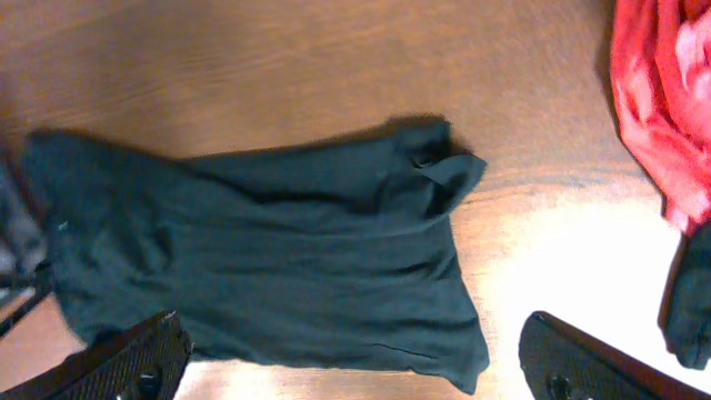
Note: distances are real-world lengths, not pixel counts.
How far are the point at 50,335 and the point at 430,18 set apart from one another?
2.025ft

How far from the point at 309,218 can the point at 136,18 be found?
0.940 feet

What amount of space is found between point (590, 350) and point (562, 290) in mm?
320

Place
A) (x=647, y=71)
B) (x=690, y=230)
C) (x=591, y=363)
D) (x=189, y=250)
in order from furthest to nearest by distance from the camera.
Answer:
(x=189, y=250) → (x=690, y=230) → (x=647, y=71) → (x=591, y=363)

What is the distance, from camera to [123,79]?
40.1 centimetres

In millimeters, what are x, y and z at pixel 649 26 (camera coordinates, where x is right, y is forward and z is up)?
(225, 271, 131)

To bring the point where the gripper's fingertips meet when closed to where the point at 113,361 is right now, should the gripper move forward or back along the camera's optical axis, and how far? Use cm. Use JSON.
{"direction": "back", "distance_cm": 2.6}

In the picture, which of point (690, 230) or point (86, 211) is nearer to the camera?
point (690, 230)

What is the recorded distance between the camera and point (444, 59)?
332 millimetres

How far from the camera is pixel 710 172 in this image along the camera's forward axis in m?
0.274

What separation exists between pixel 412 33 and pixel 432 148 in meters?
0.108

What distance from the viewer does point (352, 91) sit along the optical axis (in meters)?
0.353

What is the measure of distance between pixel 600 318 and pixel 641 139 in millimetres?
169

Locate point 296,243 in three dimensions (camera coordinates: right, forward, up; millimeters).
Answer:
(-61, 390, -49)

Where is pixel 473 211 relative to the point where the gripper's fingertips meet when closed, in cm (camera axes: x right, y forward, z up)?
(11.8, 25.4, 2.2)

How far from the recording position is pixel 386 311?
1.249 feet

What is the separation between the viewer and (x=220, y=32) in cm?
37.0

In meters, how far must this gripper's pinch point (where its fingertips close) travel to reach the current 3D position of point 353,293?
0.298

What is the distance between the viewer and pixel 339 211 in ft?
1.217

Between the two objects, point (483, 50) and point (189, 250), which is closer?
point (483, 50)

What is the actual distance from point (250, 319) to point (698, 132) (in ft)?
1.471

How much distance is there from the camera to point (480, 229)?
1.149 ft

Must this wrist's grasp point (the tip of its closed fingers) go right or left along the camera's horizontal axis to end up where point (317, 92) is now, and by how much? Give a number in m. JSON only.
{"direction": "left", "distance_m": 0.035}

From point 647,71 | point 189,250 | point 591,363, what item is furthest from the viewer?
point 189,250

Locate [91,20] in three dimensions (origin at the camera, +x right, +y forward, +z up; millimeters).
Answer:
(-290, 397, 198)

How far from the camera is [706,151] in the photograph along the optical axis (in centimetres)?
27.2
